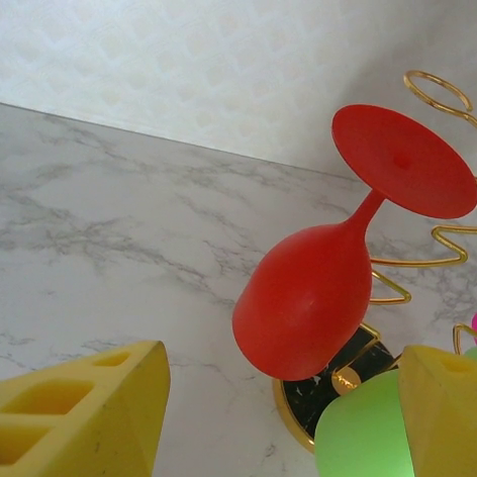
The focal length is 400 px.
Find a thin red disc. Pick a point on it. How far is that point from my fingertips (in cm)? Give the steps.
Where the fingertips would meet: at (285, 364), depth ~ 9.5 cm
Thin red disc: at (405, 162), depth ~ 18.5 cm
Ahead = object depth - fingertip depth = 18.5 - 9.5 = 9.0 cm
Right of the fingertips ~ 5.7 cm
Down from the fingertips ~ -6.7 cm
Straight-line distance = sqrt(ahead**2 + right**2 + down**2) = sqrt(9.0**2 + 5.7**2 + (-6.7)**2) = 12.6 cm
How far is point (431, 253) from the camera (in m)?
0.650
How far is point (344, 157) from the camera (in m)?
0.163
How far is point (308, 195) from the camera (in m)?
0.631
